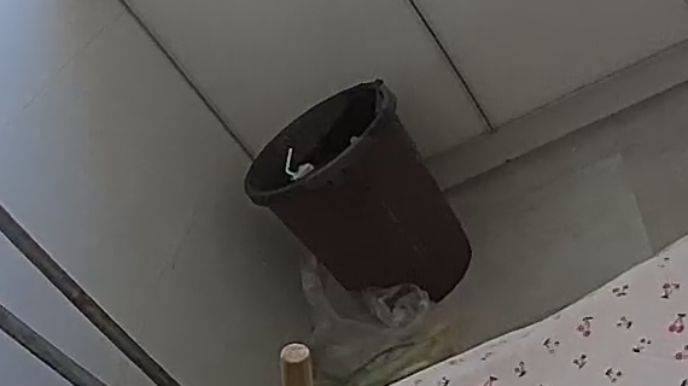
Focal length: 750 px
Side to side, the width of the dark bin is about 0.213 meters.
